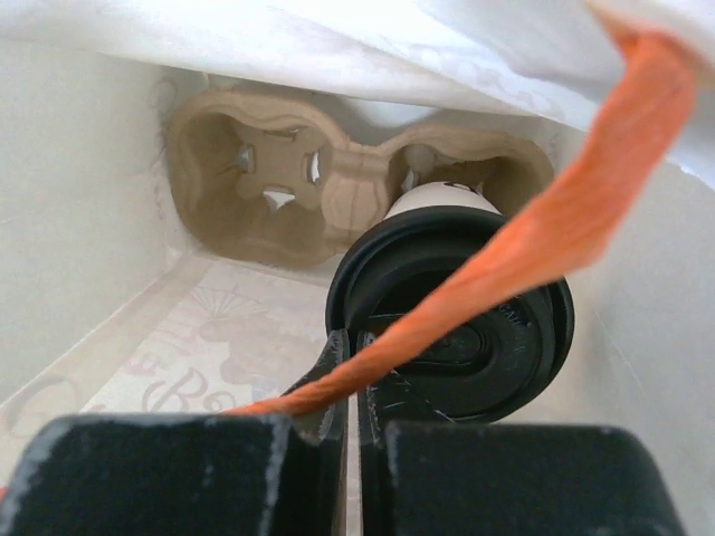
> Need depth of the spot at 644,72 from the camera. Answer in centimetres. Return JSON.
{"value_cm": 9.1}
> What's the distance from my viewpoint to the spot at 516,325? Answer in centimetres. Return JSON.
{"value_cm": 14.7}
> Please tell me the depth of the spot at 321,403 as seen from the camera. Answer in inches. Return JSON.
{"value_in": 3.0}
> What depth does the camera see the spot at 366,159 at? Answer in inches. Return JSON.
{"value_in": 8.7}
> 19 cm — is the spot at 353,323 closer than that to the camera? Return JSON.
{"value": true}
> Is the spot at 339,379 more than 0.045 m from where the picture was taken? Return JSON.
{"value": true}
